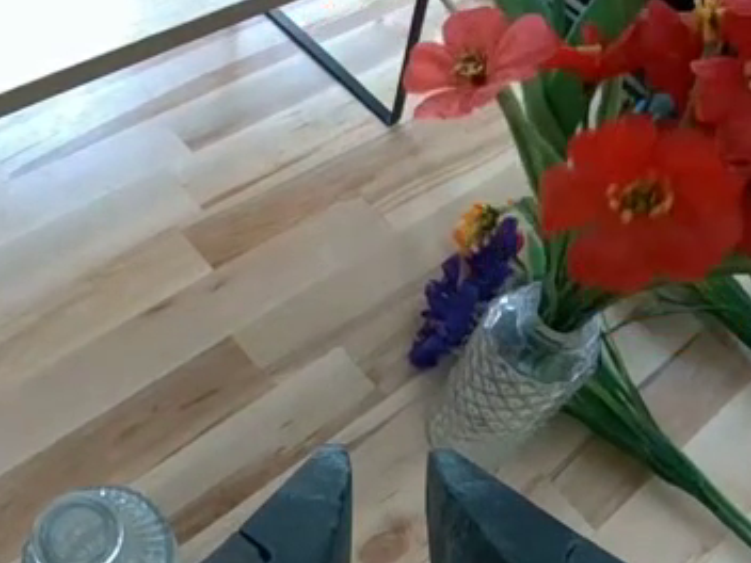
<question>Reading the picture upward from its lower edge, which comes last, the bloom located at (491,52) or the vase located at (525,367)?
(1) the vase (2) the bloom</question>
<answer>2</answer>
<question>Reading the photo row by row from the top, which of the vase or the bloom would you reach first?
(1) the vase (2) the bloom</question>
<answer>2</answer>
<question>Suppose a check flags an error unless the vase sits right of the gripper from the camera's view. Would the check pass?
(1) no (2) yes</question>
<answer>2</answer>
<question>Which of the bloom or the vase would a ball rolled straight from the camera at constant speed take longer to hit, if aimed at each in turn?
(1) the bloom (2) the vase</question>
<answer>2</answer>
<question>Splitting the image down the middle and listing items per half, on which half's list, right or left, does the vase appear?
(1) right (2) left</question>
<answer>1</answer>
